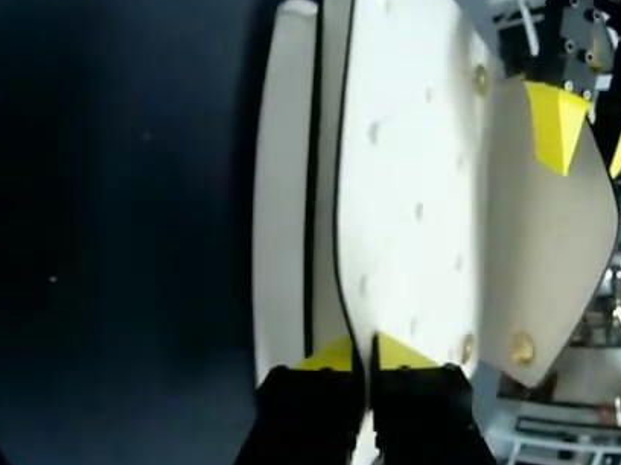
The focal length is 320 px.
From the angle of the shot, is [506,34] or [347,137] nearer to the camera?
[347,137]

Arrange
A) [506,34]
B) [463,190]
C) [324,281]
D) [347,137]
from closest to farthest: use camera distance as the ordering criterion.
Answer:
[347,137]
[324,281]
[463,190]
[506,34]

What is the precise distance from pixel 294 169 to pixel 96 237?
0.079m

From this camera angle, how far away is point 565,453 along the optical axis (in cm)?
174.9

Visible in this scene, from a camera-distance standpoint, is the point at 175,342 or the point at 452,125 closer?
the point at 175,342

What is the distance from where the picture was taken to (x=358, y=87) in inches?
3.41

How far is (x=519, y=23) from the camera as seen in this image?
2394 millimetres

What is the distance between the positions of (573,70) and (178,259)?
174 mm

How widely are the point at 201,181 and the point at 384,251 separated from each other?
0.069 meters

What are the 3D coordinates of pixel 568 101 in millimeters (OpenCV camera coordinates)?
(106, -55, 95)

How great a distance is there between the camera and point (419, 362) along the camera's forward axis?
88 mm

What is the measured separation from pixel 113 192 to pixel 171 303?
0.042 m

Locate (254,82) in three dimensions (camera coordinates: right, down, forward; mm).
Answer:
(-25, -63, 126)

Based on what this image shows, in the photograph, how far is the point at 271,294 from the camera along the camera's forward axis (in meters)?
0.124

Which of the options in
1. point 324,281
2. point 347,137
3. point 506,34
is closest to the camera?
point 347,137

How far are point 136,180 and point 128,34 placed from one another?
54 mm

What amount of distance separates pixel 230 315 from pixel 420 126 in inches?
4.04

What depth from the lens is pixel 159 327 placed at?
10.2cm

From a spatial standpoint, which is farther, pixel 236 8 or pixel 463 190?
pixel 463 190

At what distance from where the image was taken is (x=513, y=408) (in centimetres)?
241.9

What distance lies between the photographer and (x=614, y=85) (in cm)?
9.7

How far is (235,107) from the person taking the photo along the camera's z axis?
0.396ft

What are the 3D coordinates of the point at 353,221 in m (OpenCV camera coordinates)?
(0.012, -0.003, 0.091)
